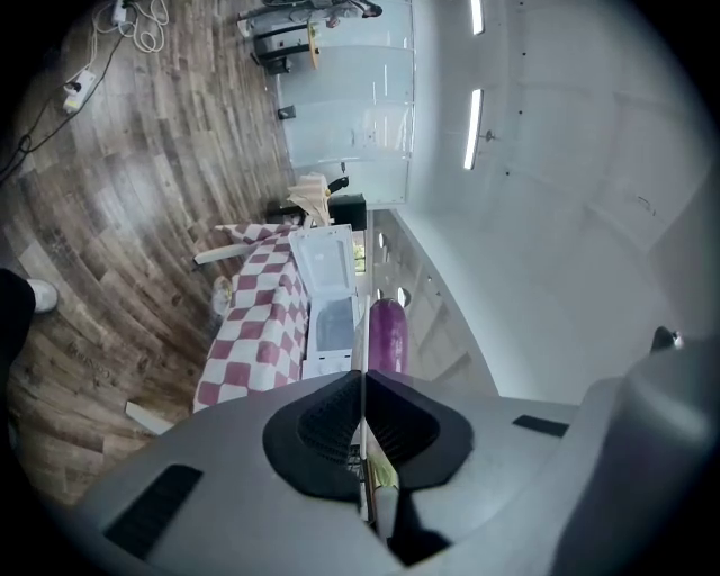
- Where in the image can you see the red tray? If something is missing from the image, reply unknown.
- unknown
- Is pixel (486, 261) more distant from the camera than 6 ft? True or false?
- True
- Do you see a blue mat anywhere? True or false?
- False
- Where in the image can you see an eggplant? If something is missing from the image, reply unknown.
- (389, 335)
